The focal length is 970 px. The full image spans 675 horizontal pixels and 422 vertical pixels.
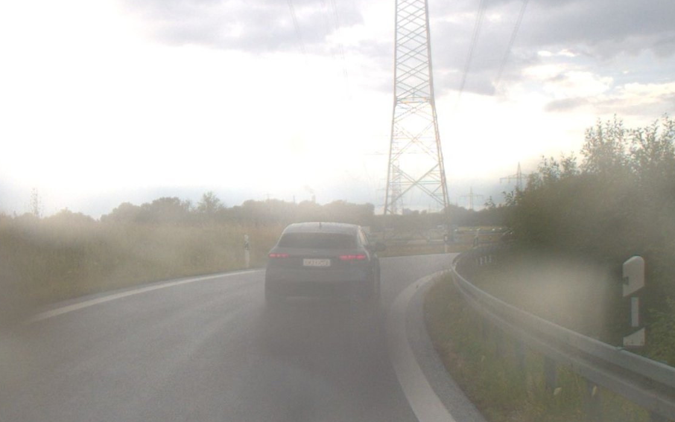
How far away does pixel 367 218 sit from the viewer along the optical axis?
14.4m

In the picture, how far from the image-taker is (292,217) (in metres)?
14.5

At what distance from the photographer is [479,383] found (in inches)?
372

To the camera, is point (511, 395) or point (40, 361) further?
point (40, 361)

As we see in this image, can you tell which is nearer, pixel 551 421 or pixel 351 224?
pixel 551 421

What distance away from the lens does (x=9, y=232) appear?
28500 millimetres

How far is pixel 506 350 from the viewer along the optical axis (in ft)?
37.1

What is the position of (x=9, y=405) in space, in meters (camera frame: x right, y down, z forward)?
(-2.65, 1.50, 7.70)

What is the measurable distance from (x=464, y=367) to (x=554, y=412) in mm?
2741

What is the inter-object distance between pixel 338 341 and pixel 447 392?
17.2 ft

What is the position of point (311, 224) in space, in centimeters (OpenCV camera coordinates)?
(-39, 19, 1447)

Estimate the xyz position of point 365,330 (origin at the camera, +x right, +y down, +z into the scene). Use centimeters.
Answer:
(40, 167, 1437)

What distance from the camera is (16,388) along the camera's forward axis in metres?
8.32

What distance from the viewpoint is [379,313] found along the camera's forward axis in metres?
14.3

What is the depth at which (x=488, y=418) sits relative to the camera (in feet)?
26.3

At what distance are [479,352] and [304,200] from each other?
4.96 meters

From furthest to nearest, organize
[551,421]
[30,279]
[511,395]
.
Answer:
[30,279] → [511,395] → [551,421]

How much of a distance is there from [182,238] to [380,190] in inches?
1050

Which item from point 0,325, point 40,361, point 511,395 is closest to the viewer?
point 511,395

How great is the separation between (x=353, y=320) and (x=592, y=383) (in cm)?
809

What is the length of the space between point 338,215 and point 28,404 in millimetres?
7138

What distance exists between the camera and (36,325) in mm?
13266
